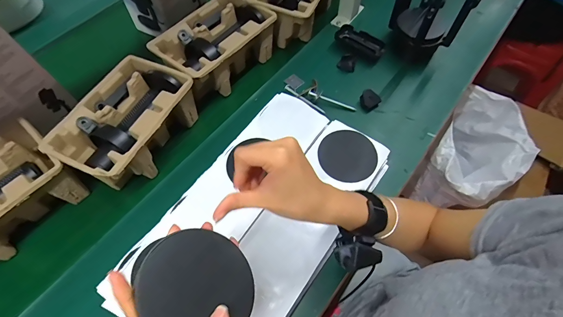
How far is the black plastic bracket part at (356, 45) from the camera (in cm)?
66.5
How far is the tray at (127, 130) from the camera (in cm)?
53.2
